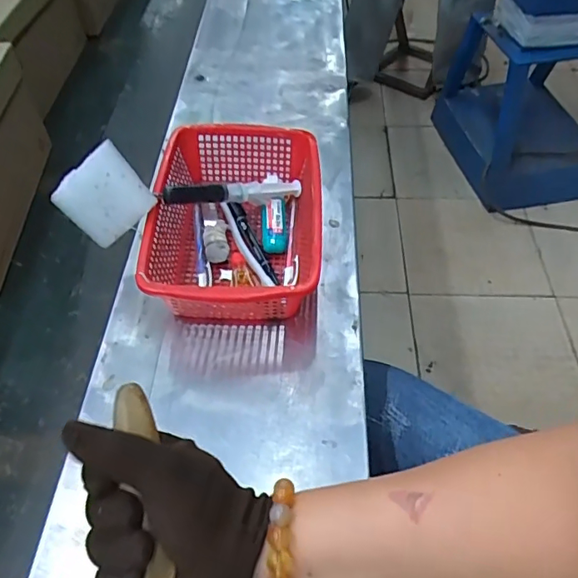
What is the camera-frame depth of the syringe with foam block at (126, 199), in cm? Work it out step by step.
Edges: (88, 236), (299, 180)
Real span across the view ~ 20.5 cm
Span in pixels = sqrt((299 - 88)**2 + (236 - 180)**2) = 218 px
Focal length ~ 520 px
Distance = focal length * real span / span in pixels = 520 * 20.5 / 218 = 48.9 cm
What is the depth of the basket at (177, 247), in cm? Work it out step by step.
Edges: (232, 124), (232, 323)
Real span across the view ~ 19.1 cm
Span in pixels = 323 - 124 = 199 px
Distance = focal length * real span / span in pixels = 520 * 19.1 / 199 = 49.9 cm
